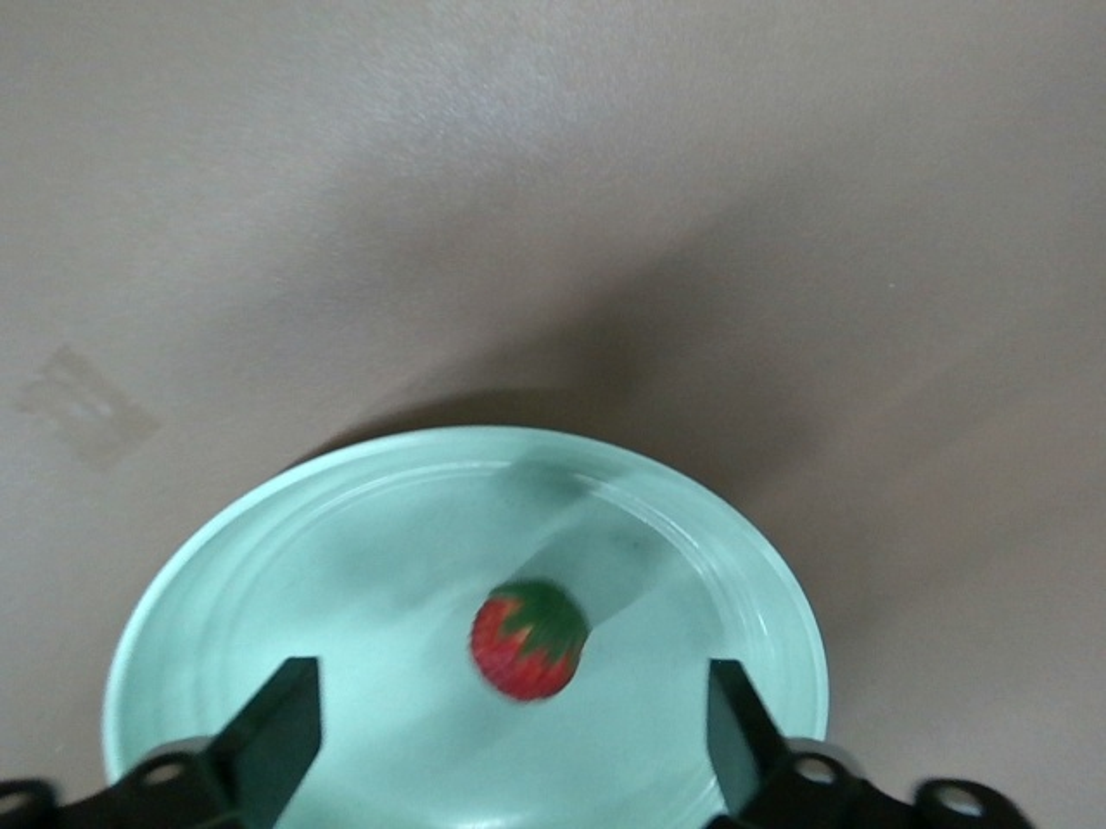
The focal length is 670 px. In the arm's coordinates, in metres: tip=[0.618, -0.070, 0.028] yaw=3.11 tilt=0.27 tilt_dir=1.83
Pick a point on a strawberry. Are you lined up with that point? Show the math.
Strawberry: at (531, 631)
Spot straight below the gripper: (515, 650)
Gap right in the image ~ 0.005 m
Gap up in the image ~ 0.003 m
Image right, in the arm's axes = (cos(yaw), sin(yaw)) = (cos(3.11), sin(3.11)) = (-1.000, 0.032)
Image up, in the arm's axes = (-sin(yaw), cos(yaw)) = (-0.032, -1.000)
Move = gap right * image right + gap up * image up = 0.005 * (-1.000, 0.032) + 0.003 * (-0.032, -1.000) = (-0.005, -0.003) m
Goal = tip + move = (0.618, -0.070) + (-0.005, -0.003) = (0.613, -0.073) m
Distance to move = sqrt((-0.005)**2 + (-0.003)**2) = 0.006 m
Lined up (within 0.02 m)? 0.006 < 0.02, so yes
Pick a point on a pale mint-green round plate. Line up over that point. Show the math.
Pale mint-green round plate: at (358, 562)
Spot straight below the gripper: (515, 650)
Gap right in the image ~ -0.042 m
Gap up in the image ~ 0.014 m
Image right, in the arm's axes = (cos(yaw), sin(yaw)) = (cos(3.11), sin(3.11)) = (-1.000, 0.032)
Image up, in the arm's axes = (-sin(yaw), cos(yaw)) = (-0.032, -1.000)
Move = gap right * image right + gap up * image up = -0.042 * (-1.000, 0.032) + 0.014 * (-0.032, -1.000) = (0.042, -0.015) m
Goal = tip + move = (0.618, -0.070) + (0.042, -0.015) = (0.660, -0.085) m
Distance to move = sqrt(0.042**2 + (-0.015)**2) = 0.045 m
Lined up to begin with (within 0.02 m)? 0.045 >= 0.02, so no
